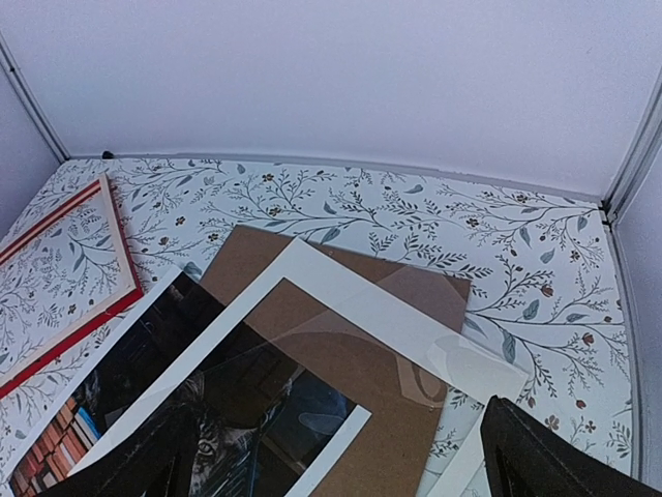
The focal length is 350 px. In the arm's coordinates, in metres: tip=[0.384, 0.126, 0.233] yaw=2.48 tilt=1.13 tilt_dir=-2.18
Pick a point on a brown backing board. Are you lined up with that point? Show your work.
Brown backing board: at (403, 396)
Where the gripper would land if lowered straight down: (365, 467)
Error right in the picture ≈ 0.039 m
Error up in the picture ≈ 0.064 m
Picture right, in the arm's axes = (cos(yaw), sin(yaw)) = (cos(2.48), sin(2.48)) = (-0.789, 0.614)
Picture up, in the arm's axes = (-sin(yaw), cos(yaw)) = (-0.614, -0.789)
Move = error right × picture right + error up × picture up = 0.039 × (-0.789, 0.614) + 0.064 × (-0.614, -0.789) = (-0.070, -0.027) m
Target = tip + move = (0.384, 0.126) + (-0.070, -0.027) = (0.314, 0.099) m
Length of the move = √((-0.070)² + (-0.027)²) = 0.075 m
Lined up (within 0.02 m)? 0.075 ≥ 0.02, so no
